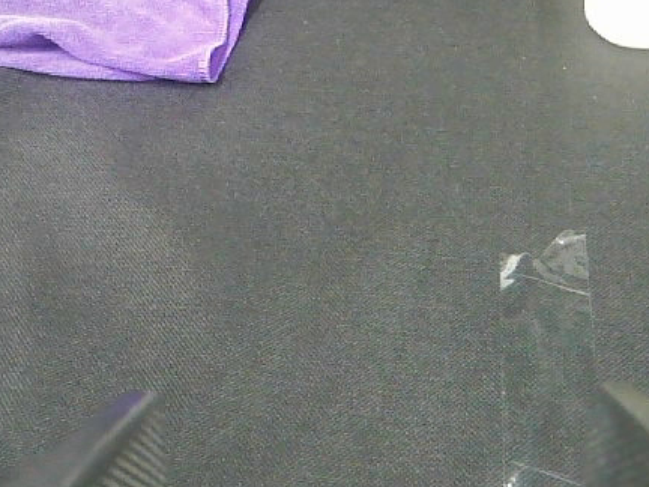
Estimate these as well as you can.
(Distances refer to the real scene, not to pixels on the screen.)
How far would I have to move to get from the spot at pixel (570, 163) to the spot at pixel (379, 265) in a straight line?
12.1cm
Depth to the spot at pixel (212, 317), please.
36.5cm
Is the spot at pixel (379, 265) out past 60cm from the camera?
No
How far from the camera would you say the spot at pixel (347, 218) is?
39.1cm
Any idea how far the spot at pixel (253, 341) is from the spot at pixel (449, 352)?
9.2cm
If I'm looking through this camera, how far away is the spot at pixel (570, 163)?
39.9cm
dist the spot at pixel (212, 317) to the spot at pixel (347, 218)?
8.6cm
